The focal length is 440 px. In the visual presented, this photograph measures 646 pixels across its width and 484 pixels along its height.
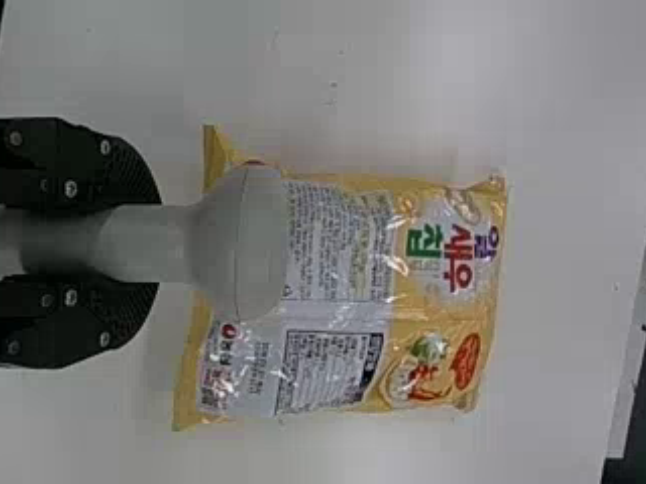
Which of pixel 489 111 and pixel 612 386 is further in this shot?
pixel 612 386

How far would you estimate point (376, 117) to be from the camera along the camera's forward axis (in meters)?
0.342

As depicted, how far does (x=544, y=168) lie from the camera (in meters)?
0.417

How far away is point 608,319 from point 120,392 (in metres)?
0.468

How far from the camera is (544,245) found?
16.70 inches

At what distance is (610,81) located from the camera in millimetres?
443

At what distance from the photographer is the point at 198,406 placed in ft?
0.847

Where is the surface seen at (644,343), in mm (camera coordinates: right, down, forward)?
(1228, 391, 1748)

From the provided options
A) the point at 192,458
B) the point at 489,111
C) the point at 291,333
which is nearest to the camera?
the point at 291,333

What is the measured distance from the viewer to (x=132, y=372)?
0.284 metres

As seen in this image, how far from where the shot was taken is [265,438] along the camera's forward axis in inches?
12.76

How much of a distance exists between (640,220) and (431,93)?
28.7 centimetres

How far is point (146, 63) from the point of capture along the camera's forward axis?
0.273 metres

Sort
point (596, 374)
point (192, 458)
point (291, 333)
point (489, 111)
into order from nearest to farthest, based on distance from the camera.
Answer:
point (291, 333) < point (192, 458) < point (489, 111) < point (596, 374)

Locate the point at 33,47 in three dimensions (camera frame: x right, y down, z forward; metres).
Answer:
(-0.172, -0.116, 0.248)

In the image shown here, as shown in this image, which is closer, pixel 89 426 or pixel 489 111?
pixel 89 426

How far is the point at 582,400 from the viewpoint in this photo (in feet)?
1.516

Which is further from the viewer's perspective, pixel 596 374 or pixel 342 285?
pixel 596 374

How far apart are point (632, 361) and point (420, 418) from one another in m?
1.757

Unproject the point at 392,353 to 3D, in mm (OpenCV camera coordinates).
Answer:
(44, 72, 286)

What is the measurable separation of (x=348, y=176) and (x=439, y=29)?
6.43 inches

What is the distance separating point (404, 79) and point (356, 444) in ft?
0.969

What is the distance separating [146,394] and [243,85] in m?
0.221
